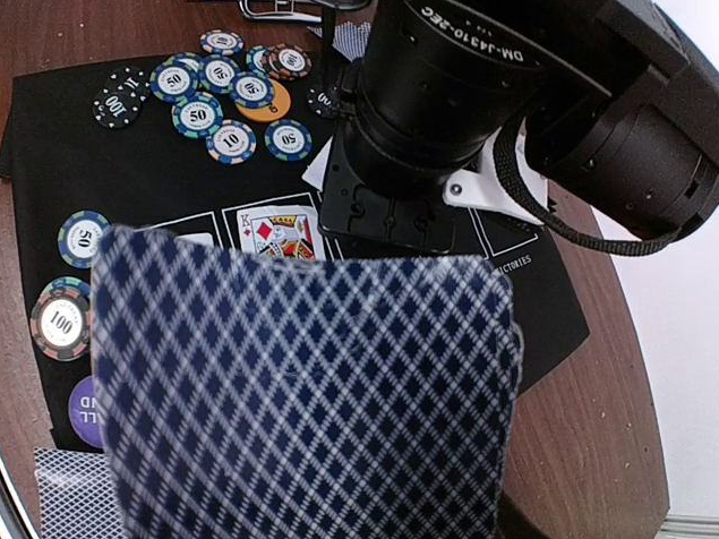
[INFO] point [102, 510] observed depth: 15 centimetres.
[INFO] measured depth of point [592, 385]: 39 centimetres.
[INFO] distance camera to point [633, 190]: 10 centimetres.
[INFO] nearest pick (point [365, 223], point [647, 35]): Point [647, 35].
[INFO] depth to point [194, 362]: 5 centimetres.
